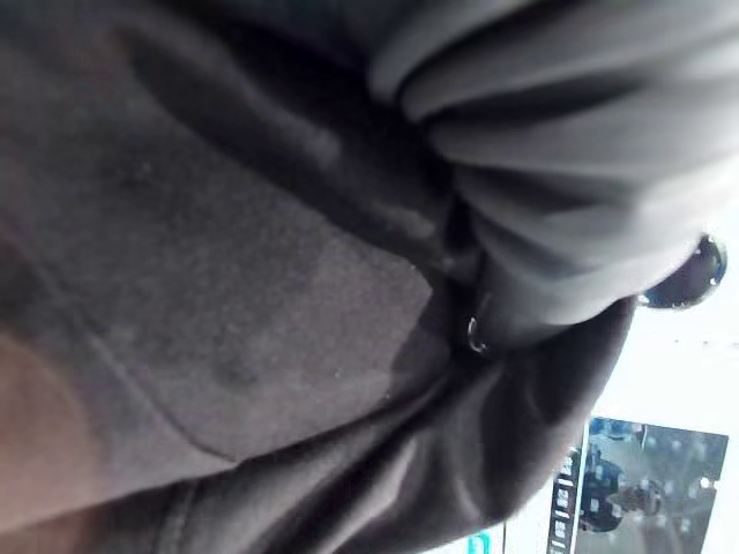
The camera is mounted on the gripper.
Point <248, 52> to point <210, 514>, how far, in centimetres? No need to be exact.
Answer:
Looks like 9 cm.
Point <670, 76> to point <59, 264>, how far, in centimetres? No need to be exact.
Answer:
Looks like 11 cm.
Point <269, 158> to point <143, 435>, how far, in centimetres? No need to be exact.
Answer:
Looks like 6 cm.
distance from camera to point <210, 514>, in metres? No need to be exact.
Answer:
It's roughly 0.08 m from the lens.
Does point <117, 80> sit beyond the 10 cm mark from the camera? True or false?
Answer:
false
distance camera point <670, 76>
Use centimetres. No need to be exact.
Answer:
Point <670, 76> sits about 5 cm away.
